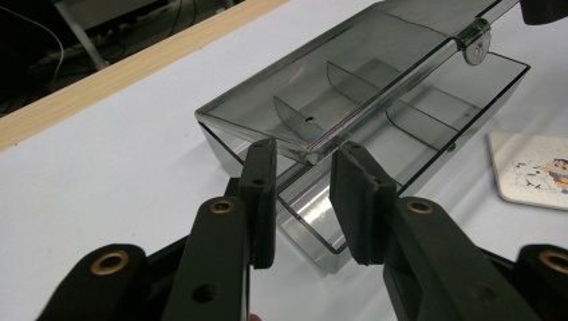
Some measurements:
Straight-line distance, the surface at x=373, y=306 to the surface at x=182, y=50: 35.5 cm.
In camera coordinates, the surface at x=373, y=306 has a depth of 15.1 cm.
Measured from the camera, the farther of the surface at x=71, y=34 and the surface at x=182, y=50 is the surface at x=71, y=34.
The scene depth at the surface at x=524, y=27 is 28.7 cm.
The surface at x=217, y=110 and the surface at x=524, y=27 are 31.7 cm apart.
